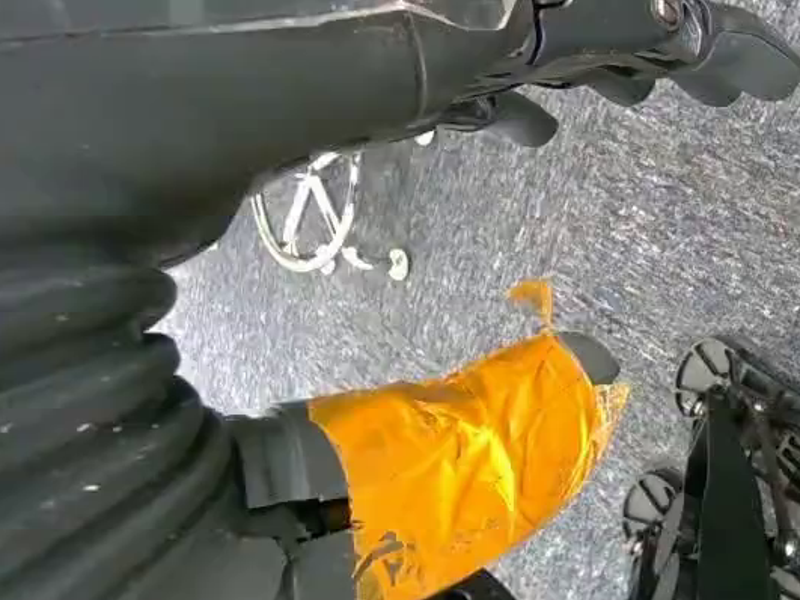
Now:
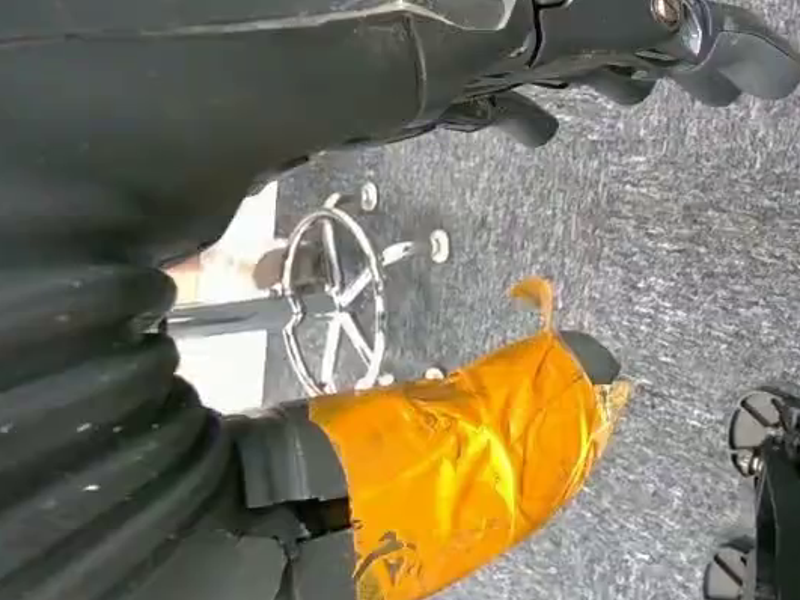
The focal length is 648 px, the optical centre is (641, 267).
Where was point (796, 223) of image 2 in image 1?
[787, 186]
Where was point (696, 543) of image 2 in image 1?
[625, 465]
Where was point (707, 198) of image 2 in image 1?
[705, 141]
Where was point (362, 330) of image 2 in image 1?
[331, 197]
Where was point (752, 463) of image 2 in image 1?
[694, 407]
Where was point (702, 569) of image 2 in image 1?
[626, 489]
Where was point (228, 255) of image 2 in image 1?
hidden
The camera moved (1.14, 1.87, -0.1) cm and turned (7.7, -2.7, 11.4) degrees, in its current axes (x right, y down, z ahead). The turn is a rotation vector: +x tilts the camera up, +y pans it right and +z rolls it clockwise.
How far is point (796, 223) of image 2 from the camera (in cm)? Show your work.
Same point in image 1: (787, 186)
Lens distortion: small
Without the rotation = (787, 186) rotated by (-7.7, 2.7, -11.4) degrees = (807, 242)
Disparity in y = 242 - 223 = 19 px
Pixels from centre = 242 - 267 = -25 px
Depth = (focal length * move down - pixels from centre * move ahead) / disparity = (648 * 1.87 - (-25) * (-0.1)) / 19 = (1211.76 - 2.5) / 19 = 1209.26 / 19 = 63.6 cm
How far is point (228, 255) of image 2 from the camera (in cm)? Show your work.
Same point in image 1: hidden, so can't triangulate
Depth: about 115.9 cm
